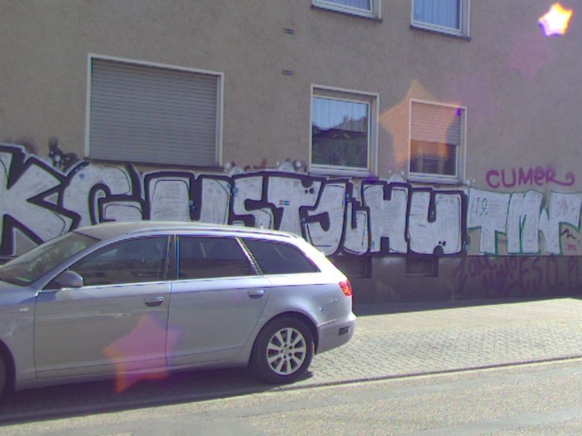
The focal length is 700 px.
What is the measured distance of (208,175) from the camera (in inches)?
437

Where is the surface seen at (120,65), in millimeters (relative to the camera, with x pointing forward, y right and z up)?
(10523, -2524, 2176)

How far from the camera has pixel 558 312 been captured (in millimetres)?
11676

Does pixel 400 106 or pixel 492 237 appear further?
pixel 492 237

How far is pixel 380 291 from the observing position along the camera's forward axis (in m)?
12.8

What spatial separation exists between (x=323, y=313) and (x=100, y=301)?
231 centimetres

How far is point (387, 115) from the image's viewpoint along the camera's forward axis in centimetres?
1274

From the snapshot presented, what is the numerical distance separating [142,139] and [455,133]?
6.21m

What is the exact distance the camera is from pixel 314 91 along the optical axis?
1218cm

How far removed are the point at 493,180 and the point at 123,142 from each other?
746cm

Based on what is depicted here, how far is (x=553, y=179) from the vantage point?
14859mm

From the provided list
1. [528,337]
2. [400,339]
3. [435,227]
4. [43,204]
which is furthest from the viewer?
[435,227]

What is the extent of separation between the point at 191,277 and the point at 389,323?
4.38 metres

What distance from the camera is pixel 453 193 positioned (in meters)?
13.5

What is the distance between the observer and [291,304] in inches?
271

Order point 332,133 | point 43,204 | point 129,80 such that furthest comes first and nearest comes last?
1. point 332,133
2. point 129,80
3. point 43,204

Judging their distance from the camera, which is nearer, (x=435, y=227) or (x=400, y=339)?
(x=400, y=339)

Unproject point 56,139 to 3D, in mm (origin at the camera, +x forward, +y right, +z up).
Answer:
(10010, -3291, 1055)

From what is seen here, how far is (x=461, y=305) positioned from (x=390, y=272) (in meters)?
1.54

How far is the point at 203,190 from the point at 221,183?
317 millimetres

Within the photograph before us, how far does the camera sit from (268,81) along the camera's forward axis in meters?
11.6

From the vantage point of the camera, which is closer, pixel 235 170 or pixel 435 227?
pixel 235 170

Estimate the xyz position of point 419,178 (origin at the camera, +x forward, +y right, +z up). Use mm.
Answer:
(13090, 2414, 702)
